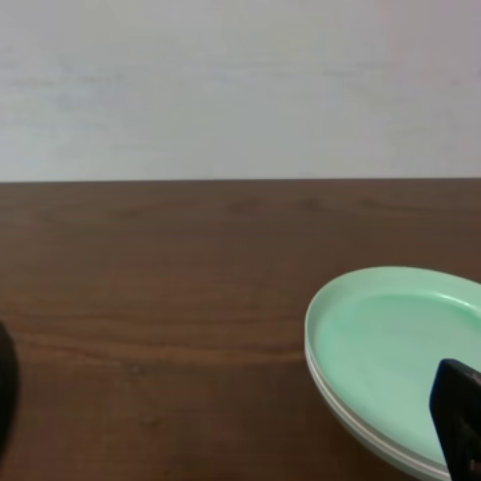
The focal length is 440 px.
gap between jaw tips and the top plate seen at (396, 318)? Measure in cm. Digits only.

29.4

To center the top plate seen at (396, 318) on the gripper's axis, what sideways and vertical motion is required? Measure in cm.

right 14.8, then down 13.1

